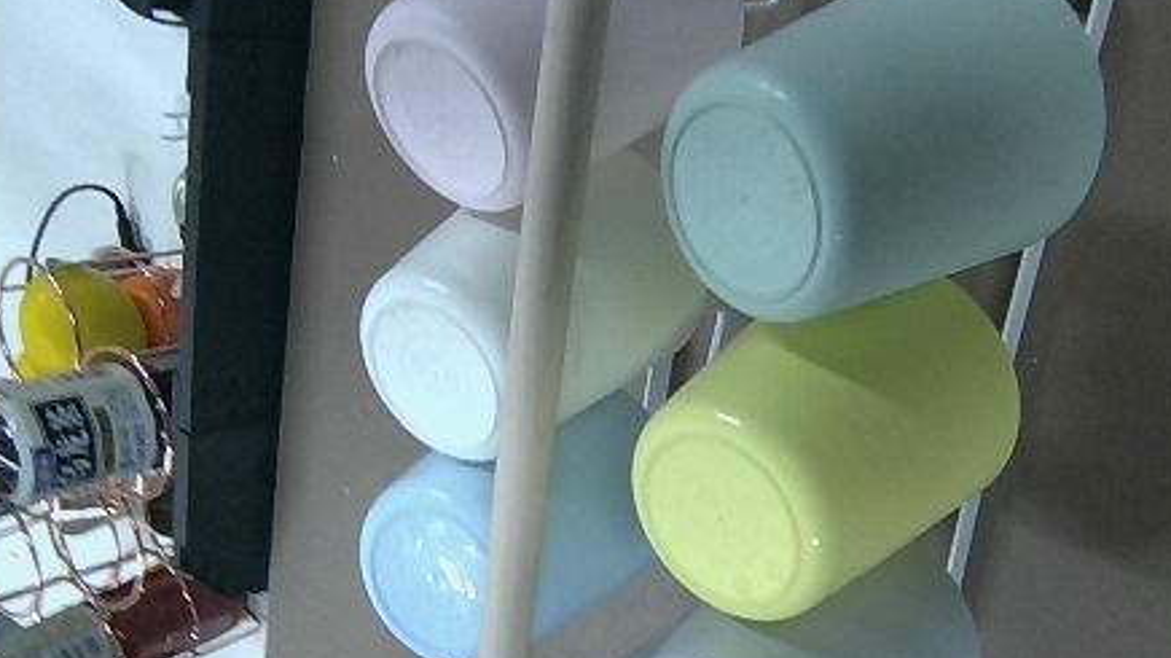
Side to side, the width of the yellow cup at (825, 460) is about 6.2 centimeters.
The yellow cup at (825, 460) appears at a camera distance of 27.2 centimeters.
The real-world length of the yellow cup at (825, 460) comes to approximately 9.8 centimeters.
